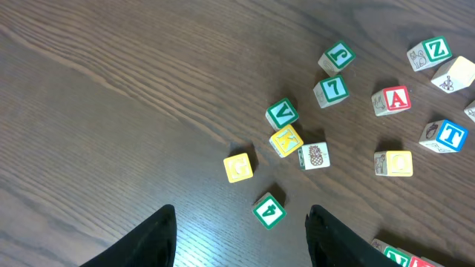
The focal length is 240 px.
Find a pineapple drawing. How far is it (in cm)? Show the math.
Position in the image: (314, 151)
Endpoints: (313, 145), (318, 165)
Size in pixels = sqrt((318 - 313)^2 + (165 - 145)^2) = 21 px
Real size ≈ 2.4 cm
Distance = focal length * real size / size in pixels = 240 * 2.4 / 21 = 27.4 cm
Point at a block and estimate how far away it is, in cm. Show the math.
Position in the image: (431, 52)
Endpoints: (423, 42), (434, 65)
Size in pixels = sqrt((434 - 423)^2 + (65 - 42)^2) = 25 px
Real size ≈ 3.3 cm
Distance = focal length * real size / size in pixels = 240 * 3.3 / 25 = 31.7 cm
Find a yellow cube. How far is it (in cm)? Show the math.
Position in the image: (238, 167)
Endpoints: (226, 171), (250, 164)
Size in pixels = sqrt((250 - 226)^2 + (171 - 164)^2) = 25 px
Real size ≈ 3.0 cm
Distance = focal length * real size / size in pixels = 240 * 3.0 / 25 = 28.8 cm
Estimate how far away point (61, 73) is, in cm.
35.1
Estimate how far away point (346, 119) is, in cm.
32.4
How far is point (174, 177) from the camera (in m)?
0.324
